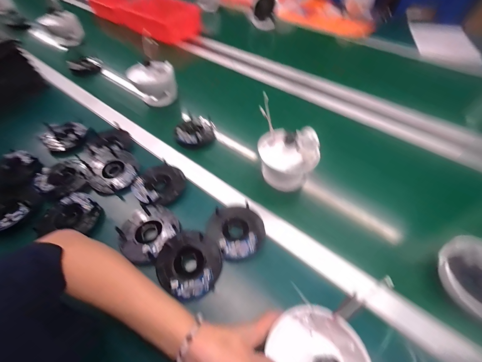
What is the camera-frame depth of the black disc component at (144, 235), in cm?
39.8
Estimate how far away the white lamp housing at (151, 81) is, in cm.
64.5
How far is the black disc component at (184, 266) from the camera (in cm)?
36.2
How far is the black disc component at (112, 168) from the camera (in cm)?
48.5
